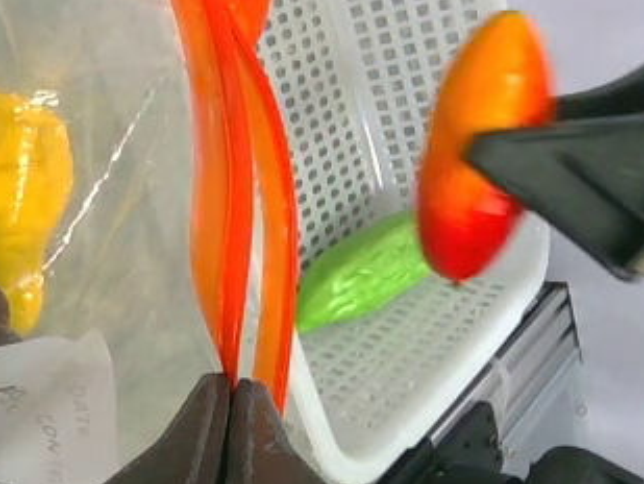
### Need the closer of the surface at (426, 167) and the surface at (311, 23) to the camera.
the surface at (426, 167)

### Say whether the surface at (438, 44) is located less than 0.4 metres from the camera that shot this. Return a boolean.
false

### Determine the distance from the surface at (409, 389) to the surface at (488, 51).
0.197 metres

